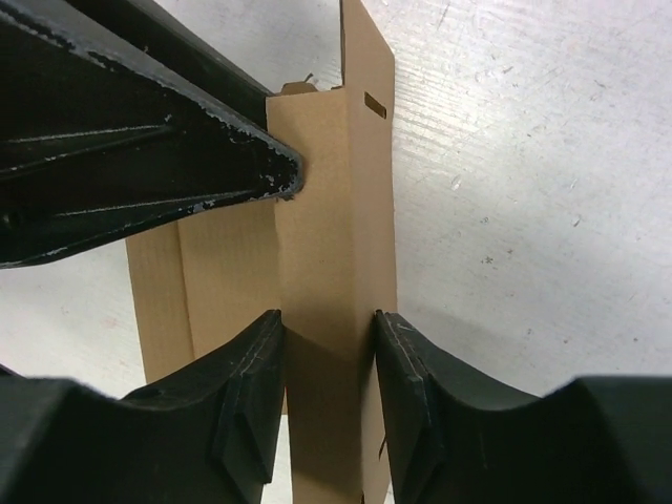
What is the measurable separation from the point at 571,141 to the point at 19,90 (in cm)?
18.7

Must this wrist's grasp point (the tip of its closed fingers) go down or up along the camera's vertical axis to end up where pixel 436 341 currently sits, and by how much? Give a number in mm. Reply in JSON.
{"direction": "down", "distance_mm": 25}

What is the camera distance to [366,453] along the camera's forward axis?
0.137 meters

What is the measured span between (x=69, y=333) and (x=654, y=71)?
0.323 metres

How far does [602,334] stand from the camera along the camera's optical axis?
182mm

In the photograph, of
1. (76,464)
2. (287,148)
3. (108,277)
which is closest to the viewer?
(76,464)

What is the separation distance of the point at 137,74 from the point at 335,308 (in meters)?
0.079

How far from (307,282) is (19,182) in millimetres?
76

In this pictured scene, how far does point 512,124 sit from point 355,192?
9.7 cm

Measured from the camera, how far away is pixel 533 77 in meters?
0.171

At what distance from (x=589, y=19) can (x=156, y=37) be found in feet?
0.537

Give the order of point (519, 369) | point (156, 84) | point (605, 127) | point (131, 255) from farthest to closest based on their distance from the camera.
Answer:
point (131, 255) > point (519, 369) > point (605, 127) > point (156, 84)

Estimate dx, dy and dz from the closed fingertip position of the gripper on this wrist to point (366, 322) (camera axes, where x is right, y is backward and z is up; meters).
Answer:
(0.014, 0.012, -0.005)

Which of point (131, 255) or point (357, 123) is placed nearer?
point (357, 123)

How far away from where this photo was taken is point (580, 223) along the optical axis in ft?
0.580

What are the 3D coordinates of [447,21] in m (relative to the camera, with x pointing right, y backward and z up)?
(0.049, -0.175, 0.098)

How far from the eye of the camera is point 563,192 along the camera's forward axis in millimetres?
176

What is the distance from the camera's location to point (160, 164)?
99 millimetres

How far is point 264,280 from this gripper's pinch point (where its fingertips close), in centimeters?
6.9

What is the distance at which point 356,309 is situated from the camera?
4.91 inches

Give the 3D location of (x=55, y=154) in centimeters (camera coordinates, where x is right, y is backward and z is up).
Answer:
(-6.0, -8.8, 2.1)

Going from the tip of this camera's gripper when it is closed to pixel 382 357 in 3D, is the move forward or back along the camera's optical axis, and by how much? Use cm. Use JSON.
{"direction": "back", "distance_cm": 2.1}

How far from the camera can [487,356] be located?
0.639 ft

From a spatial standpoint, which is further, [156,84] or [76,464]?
[156,84]

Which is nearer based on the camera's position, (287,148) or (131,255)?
(287,148)

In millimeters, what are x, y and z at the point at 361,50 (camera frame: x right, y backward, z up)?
(9, -131, 63)

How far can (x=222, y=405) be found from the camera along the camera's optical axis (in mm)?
69
